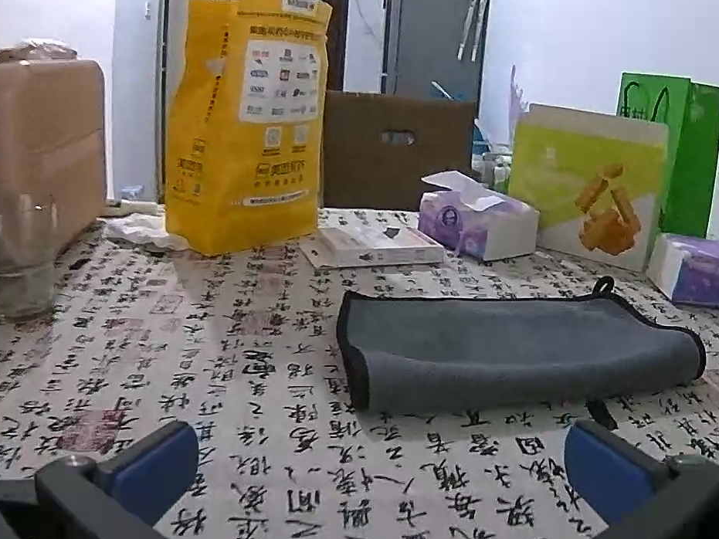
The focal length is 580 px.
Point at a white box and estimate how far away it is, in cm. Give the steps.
Position in the image: (337, 245)
Edges: (301, 249), (436, 242)
Size in pixels = √((436 - 301)² + (249 - 242)²) = 135 px
Physical size ≈ 16.1 cm
Depth = focal length × physical size / size in pixels = 580 × 16.1 / 135 = 69.2 cm
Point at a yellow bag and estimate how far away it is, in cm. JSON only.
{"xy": [251, 96], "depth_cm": 59.7}
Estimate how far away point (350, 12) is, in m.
4.515
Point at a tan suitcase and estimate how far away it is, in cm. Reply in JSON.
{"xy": [28, 120], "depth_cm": 48.5}
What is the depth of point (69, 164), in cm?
60.6
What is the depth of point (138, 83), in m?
2.976
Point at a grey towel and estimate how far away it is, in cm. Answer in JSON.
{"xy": [555, 343], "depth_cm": 45.2}
